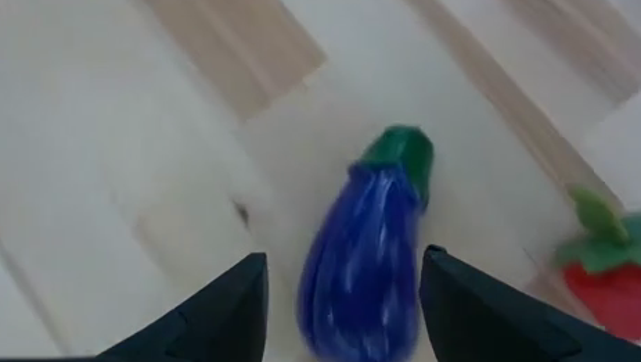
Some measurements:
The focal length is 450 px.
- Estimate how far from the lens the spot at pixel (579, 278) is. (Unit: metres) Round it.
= 0.13
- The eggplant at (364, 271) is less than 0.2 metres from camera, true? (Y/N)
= Y
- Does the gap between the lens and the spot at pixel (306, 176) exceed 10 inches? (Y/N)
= N
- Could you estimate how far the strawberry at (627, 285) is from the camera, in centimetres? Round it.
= 12
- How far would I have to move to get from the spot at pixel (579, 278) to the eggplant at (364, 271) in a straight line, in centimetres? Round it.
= 7
